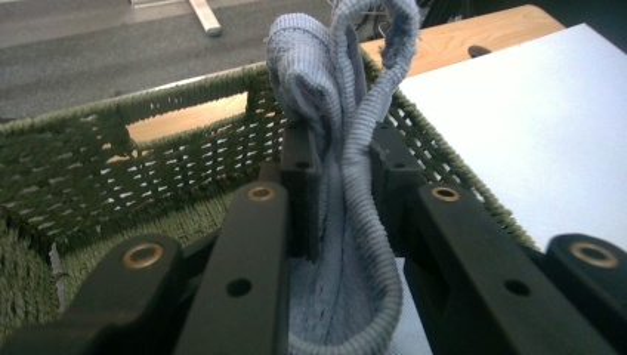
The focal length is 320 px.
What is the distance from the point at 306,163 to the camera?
0.088 metres

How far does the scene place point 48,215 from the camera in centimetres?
21.4

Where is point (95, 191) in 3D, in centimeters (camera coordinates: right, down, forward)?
(-15.1, 1.0, 22.0)

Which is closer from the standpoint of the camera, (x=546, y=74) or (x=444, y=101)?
(x=444, y=101)

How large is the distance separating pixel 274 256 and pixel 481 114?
0.422 m

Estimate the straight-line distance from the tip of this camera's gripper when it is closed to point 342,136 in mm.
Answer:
11

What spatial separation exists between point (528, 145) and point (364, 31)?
1349mm

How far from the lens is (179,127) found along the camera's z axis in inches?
12.97

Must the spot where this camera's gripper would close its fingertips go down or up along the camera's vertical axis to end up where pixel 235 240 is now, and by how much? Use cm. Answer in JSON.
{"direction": "down", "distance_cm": 1.7}

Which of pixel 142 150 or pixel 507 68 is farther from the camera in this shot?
pixel 507 68

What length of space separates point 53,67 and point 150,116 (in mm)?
1299

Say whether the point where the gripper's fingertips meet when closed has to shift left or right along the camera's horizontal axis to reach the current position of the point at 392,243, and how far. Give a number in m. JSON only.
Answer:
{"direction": "right", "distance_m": 0.018}

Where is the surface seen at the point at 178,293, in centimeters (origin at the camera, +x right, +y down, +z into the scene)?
(-2.7, 2.3, 6.3)

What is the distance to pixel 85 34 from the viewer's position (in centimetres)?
123.2

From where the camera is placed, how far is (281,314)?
0.170 feet

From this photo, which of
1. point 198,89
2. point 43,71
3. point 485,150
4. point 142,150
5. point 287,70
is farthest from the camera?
point 43,71

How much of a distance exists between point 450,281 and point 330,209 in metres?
0.047

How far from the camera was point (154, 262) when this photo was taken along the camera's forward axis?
6.0cm

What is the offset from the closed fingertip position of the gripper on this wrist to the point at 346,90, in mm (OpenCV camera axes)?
(6, -24, -2)

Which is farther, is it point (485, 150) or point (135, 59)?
point (135, 59)

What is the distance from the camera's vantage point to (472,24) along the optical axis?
0.560 meters

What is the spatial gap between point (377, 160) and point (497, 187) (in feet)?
1.033

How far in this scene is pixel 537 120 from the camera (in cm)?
42.1

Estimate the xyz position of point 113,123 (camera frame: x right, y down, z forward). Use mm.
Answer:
(-117, -31, 186)

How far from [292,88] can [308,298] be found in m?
0.065

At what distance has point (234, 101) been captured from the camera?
36.4cm

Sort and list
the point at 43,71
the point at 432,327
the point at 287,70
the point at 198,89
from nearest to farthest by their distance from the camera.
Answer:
1. the point at 432,327
2. the point at 287,70
3. the point at 198,89
4. the point at 43,71
